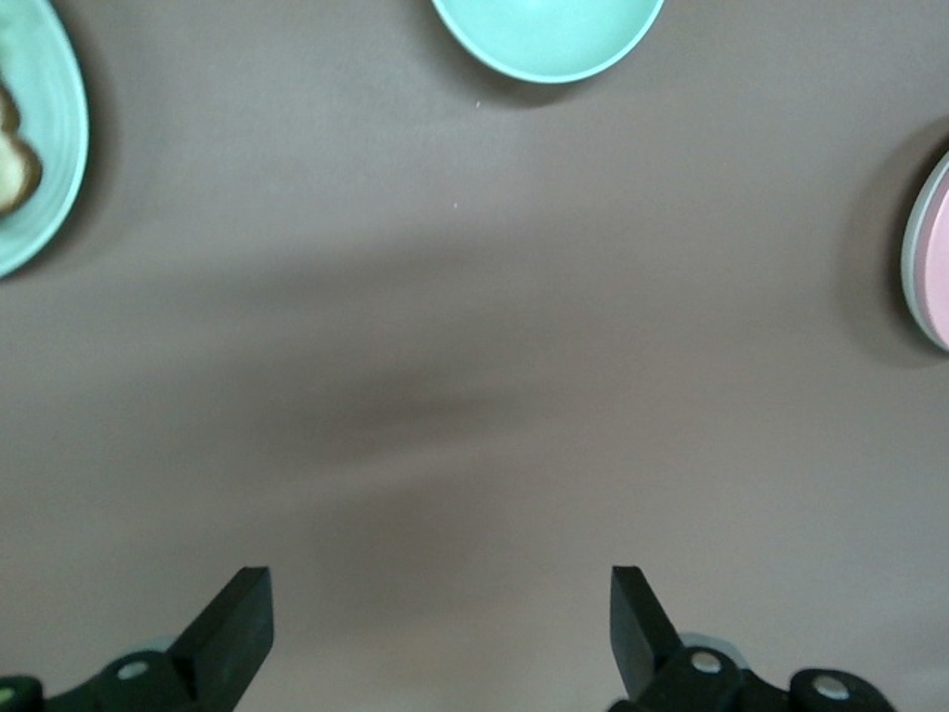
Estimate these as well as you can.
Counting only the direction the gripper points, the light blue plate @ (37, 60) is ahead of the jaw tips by 14.4 cm.
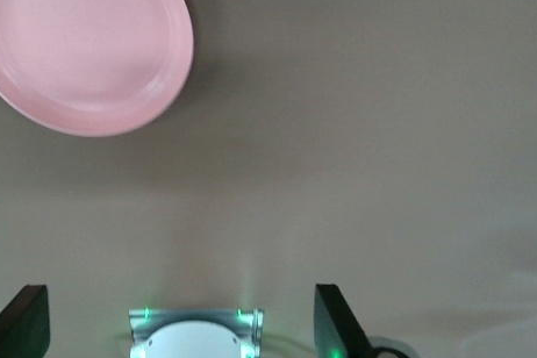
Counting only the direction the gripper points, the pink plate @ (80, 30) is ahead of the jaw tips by 26.5 cm.
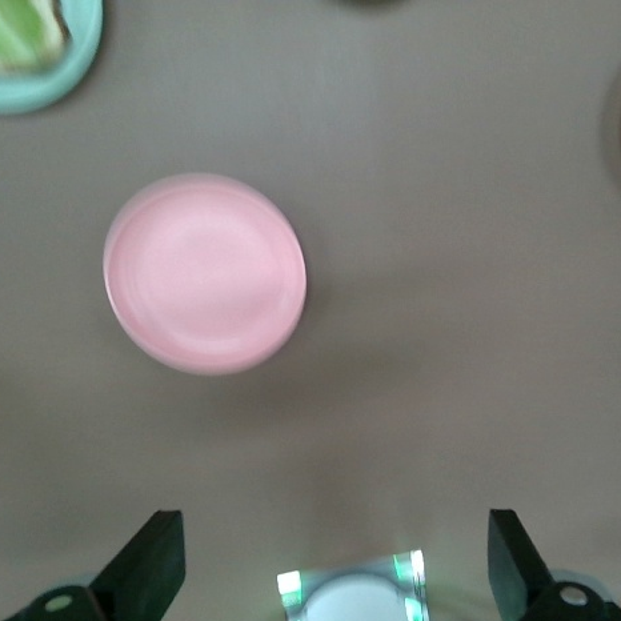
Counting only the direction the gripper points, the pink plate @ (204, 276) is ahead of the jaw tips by 39.0 cm.
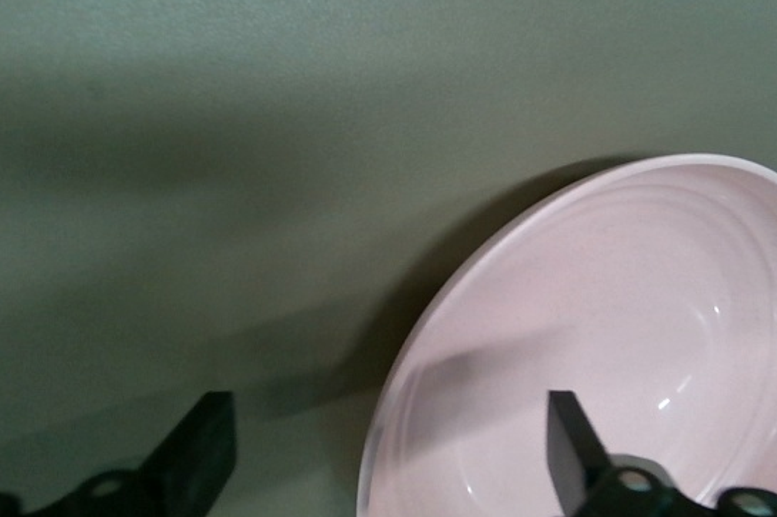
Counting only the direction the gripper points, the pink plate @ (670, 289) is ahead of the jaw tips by 3.7 cm.
